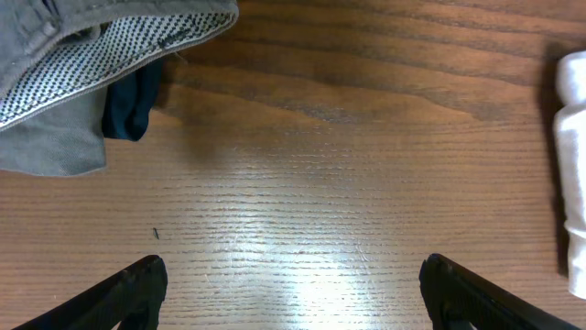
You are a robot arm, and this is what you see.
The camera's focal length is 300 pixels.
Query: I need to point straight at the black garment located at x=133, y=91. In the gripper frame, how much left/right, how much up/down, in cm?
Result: Go 6.4 cm to the left and 4.7 cm up.
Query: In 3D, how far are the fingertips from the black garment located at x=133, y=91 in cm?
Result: Something like 9.3 cm.
